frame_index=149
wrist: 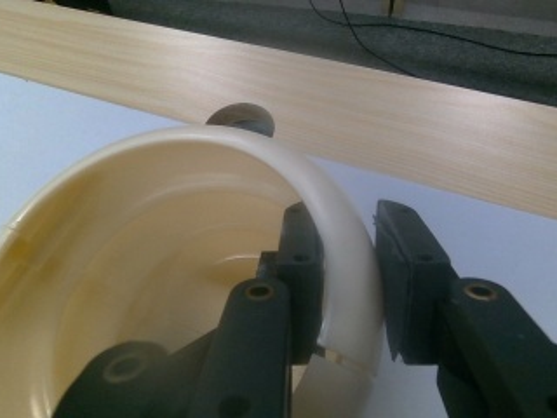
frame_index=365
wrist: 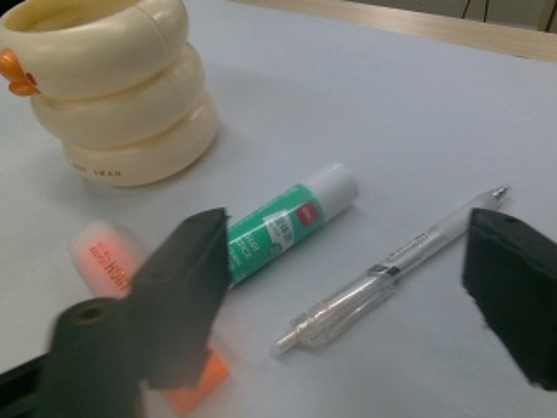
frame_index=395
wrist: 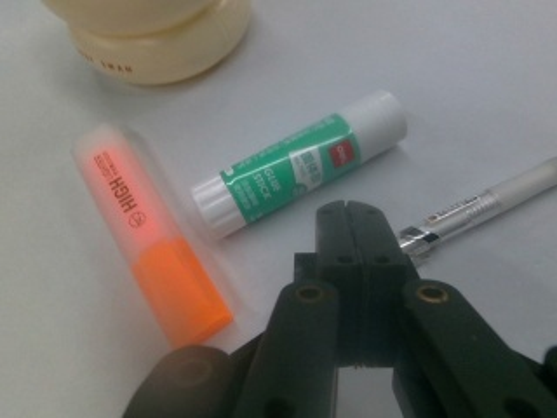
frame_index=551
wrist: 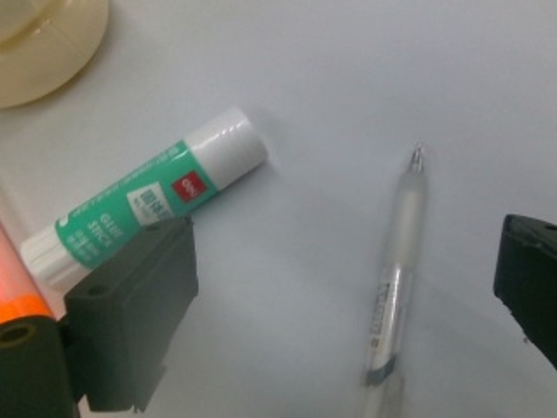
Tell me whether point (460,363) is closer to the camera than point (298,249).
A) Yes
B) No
A
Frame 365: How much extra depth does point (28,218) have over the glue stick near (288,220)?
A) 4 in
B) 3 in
B
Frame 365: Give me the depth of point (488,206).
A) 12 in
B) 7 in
B
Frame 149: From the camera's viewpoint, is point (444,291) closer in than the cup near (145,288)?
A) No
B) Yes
B
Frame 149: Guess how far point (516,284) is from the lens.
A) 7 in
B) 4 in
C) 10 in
A
